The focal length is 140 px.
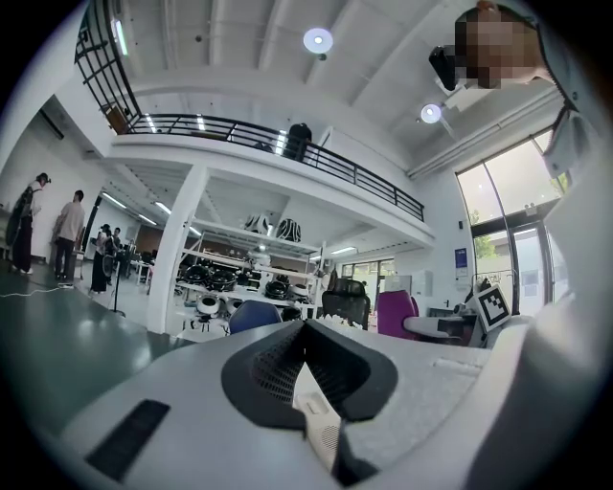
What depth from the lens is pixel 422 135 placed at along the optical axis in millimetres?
3143

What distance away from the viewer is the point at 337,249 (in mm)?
4841

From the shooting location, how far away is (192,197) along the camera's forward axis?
1.59m

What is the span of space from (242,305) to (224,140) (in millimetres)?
2735

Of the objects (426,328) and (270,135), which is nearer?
(426,328)

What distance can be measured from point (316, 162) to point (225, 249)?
5.43 meters

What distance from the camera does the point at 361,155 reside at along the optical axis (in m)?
3.24

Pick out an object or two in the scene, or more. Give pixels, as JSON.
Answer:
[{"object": "phone", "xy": [320, 412]}]

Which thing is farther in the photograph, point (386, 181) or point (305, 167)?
point (386, 181)

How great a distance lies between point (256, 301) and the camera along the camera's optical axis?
117.6 cm

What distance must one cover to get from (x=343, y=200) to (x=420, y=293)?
295.7 centimetres

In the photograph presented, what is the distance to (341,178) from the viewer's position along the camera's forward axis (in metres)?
2.66

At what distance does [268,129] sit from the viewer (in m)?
2.28

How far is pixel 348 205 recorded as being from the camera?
7.551 feet

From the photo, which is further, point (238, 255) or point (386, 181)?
point (238, 255)

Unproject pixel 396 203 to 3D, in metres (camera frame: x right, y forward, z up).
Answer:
(2.176, 3.048, 1.023)

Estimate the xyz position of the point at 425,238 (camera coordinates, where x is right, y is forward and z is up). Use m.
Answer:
(3.012, 2.995, 0.185)

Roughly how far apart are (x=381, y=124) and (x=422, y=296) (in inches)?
196.42
